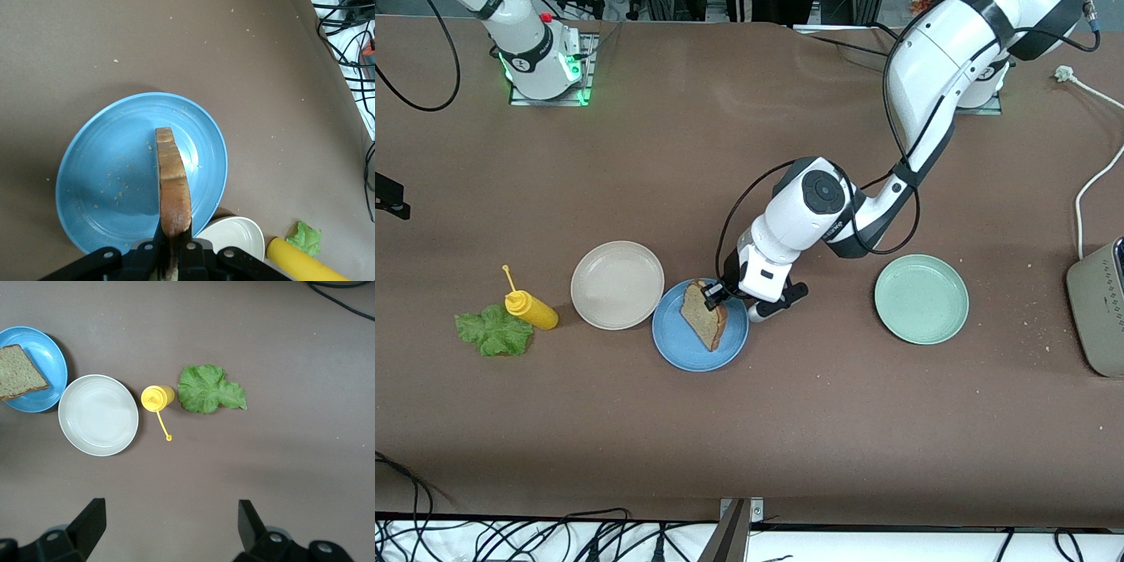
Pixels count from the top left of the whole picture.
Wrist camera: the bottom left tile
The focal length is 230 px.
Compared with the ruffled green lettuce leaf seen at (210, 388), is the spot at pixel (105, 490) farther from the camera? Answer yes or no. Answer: yes
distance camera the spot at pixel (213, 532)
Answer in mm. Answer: about 603 mm
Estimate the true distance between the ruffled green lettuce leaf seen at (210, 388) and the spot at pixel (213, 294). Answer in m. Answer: about 0.207 m
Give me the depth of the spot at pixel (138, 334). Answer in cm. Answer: about 52.1 cm
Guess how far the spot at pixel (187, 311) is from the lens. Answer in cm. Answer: about 50.4 cm
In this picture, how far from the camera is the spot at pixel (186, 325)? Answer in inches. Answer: about 20.1 in
